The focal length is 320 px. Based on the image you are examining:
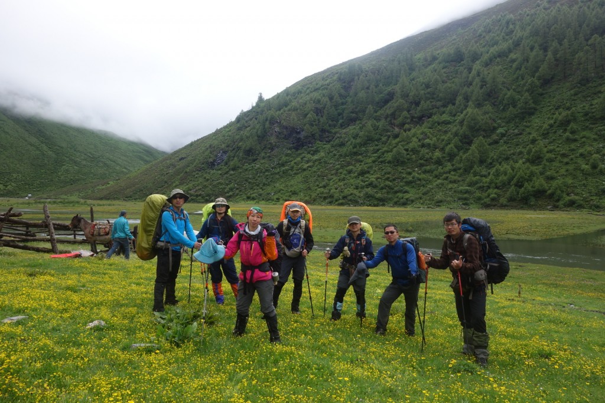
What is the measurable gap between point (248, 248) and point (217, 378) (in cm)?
280

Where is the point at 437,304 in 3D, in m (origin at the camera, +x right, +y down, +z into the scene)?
(6.46, 4.95, 15.48)

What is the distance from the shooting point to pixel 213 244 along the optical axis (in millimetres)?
7848

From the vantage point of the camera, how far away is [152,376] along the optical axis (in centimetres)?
562

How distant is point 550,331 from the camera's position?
12.0 meters

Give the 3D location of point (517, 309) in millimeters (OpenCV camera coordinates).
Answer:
(10287, 5165, 15461)

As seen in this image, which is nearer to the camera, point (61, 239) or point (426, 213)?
point (61, 239)

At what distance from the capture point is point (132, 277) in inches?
560

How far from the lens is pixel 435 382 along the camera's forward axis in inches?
262

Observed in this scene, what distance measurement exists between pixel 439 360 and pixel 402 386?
2131 millimetres

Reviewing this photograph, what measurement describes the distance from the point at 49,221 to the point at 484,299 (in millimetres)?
22925

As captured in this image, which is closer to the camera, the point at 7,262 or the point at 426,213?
the point at 7,262

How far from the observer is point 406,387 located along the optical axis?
6.22 meters

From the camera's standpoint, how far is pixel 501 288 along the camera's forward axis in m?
22.7

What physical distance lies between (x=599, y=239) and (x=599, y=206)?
36487 mm

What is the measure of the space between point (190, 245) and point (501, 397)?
25.2ft

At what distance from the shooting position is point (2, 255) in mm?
16953

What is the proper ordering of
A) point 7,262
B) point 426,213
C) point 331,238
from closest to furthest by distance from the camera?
point 7,262
point 331,238
point 426,213

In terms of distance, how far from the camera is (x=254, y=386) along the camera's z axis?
562cm

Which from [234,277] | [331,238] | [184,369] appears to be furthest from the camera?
[331,238]

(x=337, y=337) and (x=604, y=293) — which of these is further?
(x=604, y=293)

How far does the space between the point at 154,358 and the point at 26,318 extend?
379 centimetres

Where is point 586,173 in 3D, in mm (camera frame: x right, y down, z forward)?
(69622, -6955, 79375)
